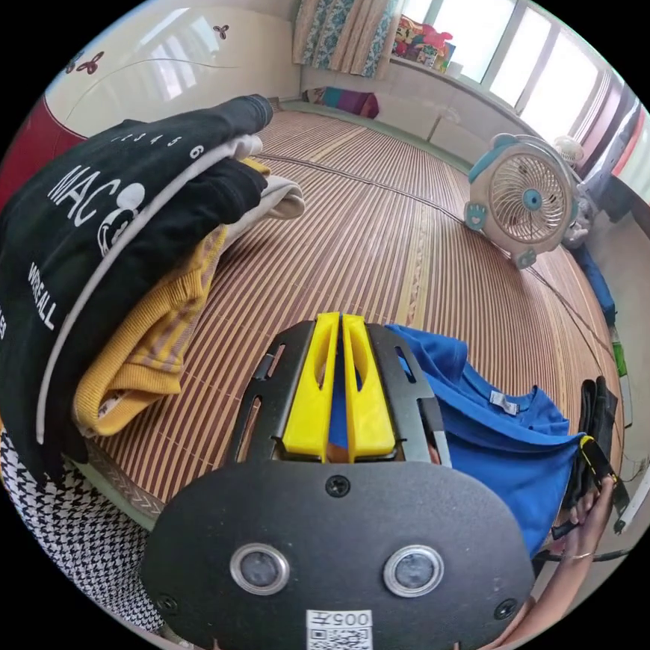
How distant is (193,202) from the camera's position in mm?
130

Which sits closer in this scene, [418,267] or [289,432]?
[289,432]

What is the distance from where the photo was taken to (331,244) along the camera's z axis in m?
0.334

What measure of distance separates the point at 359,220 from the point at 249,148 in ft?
0.846

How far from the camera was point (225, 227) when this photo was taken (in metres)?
0.210

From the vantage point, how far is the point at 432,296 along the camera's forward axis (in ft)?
1.030

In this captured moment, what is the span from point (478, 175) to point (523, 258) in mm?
256

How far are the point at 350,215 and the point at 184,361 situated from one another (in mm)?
376

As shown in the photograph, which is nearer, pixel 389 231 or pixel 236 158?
pixel 236 158

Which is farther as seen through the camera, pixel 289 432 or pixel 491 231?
pixel 491 231

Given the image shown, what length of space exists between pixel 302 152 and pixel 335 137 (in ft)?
0.907

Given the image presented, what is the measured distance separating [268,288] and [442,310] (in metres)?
0.269

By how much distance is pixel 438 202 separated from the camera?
492 mm

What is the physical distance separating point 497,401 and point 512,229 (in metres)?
0.467

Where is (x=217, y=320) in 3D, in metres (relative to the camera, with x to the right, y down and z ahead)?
(-0.138, -0.006, 0.252)

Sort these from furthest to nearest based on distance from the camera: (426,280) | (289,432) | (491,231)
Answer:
(491,231), (426,280), (289,432)

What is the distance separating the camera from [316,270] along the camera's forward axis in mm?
303

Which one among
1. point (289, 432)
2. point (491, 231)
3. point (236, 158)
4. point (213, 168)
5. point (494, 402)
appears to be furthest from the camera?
point (491, 231)

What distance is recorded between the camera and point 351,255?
32.6 centimetres

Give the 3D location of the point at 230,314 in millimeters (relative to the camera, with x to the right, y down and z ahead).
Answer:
(-122, -14, 258)

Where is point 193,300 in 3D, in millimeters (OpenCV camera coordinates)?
(-137, -25, 194)

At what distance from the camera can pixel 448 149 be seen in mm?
970

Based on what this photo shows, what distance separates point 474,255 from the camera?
1.319 ft
